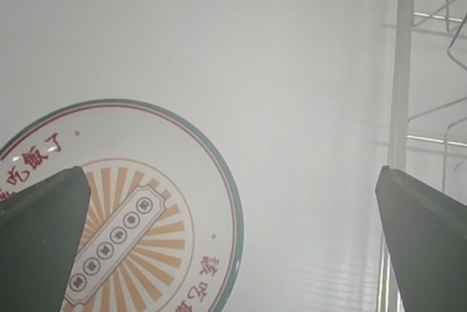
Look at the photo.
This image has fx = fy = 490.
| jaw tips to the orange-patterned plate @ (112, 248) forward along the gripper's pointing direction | 7.5 cm. |
